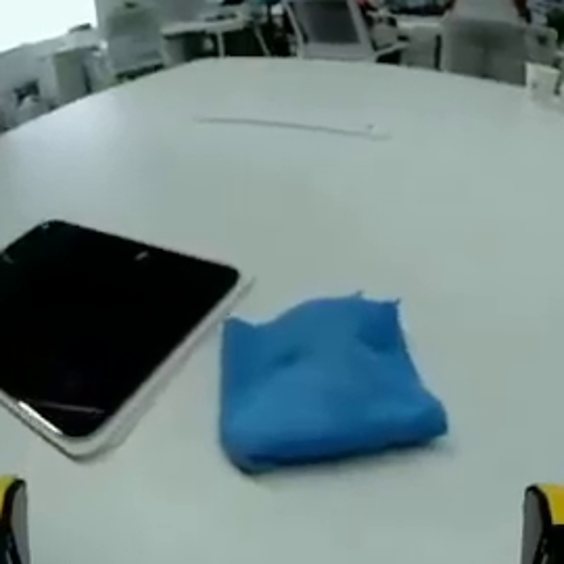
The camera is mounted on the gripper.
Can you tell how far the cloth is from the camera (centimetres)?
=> 19.5
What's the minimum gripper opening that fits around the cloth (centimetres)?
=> 9.6
